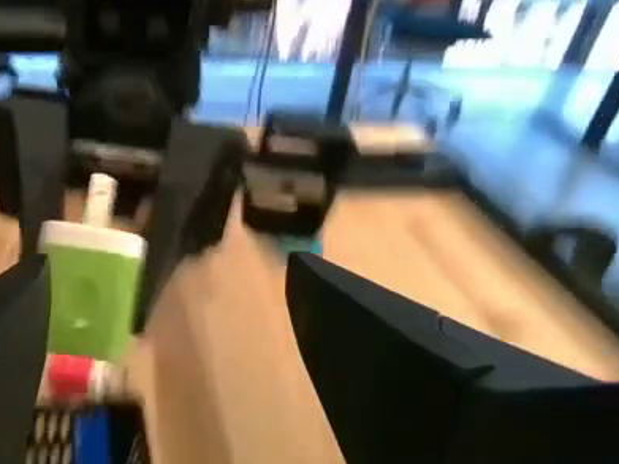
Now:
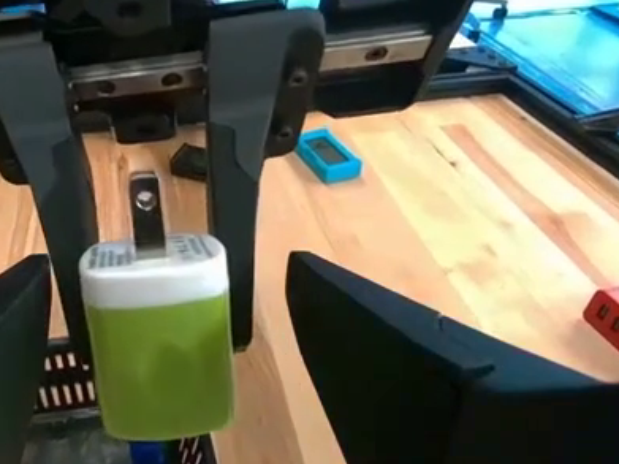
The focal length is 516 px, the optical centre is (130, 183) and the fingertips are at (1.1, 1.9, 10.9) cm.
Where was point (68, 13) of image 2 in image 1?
[85, 99]
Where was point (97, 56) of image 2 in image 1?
[95, 133]
